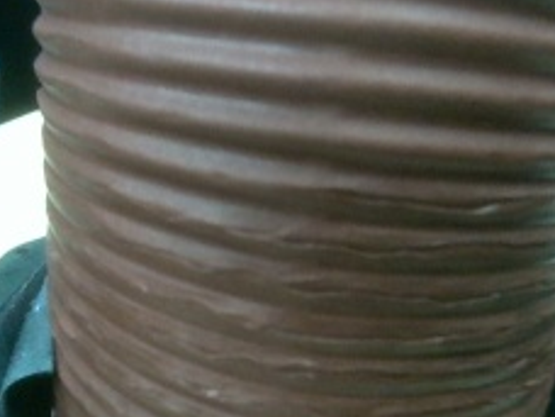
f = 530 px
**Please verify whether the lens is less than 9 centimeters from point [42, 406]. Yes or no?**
Yes.

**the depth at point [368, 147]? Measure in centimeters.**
Estimated at 5 centimeters.

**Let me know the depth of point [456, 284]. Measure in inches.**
The camera is 2 inches from point [456, 284].

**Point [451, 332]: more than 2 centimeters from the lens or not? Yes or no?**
Yes.

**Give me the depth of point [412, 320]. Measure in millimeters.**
Approximately 52 millimeters.

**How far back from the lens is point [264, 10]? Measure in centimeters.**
4 centimeters or so.

